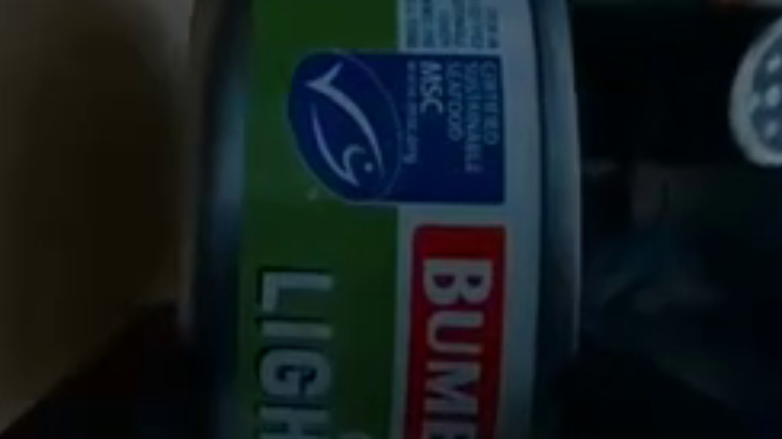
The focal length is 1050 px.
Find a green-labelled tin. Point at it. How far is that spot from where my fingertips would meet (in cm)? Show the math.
Where the fingertips would meet: at (351, 341), depth ≈ 10.9 cm
Green-labelled tin: at (382, 248), depth ≈ 8.5 cm
Ahead = object depth - fingertip depth = 8.5 - 10.9 = -2.4 cm
Right of the fingertips ≈ 0.0 cm
Down from the fingertips ≈ -1.2 cm
Distance = √(ahead² + right² + down²) = √((-2.4)² + 0.0² + (-1.2)²) = 2.7 cm
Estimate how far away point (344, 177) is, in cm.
8.7
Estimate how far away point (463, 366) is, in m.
0.086
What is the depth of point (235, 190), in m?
0.087
